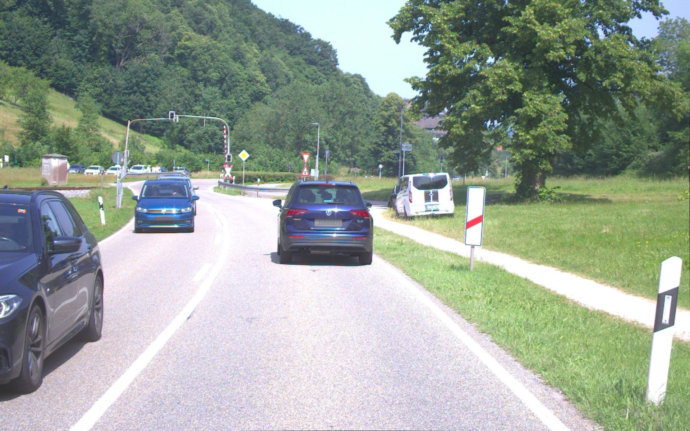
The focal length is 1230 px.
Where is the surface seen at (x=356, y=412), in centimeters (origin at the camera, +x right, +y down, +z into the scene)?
(9, 137, 842)

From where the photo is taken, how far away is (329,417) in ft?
27.2

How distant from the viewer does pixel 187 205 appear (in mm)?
38013

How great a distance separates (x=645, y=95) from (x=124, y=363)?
197 ft

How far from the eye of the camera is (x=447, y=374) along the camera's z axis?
402 inches

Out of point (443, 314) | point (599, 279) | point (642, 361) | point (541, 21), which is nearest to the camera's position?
point (642, 361)

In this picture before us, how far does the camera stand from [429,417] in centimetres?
831

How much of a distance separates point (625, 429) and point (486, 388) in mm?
1845

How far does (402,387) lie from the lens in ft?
31.9

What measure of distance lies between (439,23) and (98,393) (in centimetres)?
5765

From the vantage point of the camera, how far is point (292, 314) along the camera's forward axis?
48.6 ft

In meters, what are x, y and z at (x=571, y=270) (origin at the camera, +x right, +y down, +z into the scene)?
(4.48, 1.17, 24.17)

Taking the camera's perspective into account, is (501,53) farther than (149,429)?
Yes

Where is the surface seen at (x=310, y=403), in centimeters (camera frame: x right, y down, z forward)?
(-23, 136, 873)

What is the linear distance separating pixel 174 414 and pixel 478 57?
5332 centimetres

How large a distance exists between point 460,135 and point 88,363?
169 feet

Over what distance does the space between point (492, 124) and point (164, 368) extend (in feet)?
172

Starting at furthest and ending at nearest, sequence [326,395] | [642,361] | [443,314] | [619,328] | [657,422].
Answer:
[443,314]
[619,328]
[642,361]
[326,395]
[657,422]

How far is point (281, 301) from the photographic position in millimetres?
16362

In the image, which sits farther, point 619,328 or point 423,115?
point 423,115

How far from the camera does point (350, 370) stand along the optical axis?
1039 cm

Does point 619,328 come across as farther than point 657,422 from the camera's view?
Yes

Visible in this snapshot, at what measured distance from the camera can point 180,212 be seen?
37700 millimetres
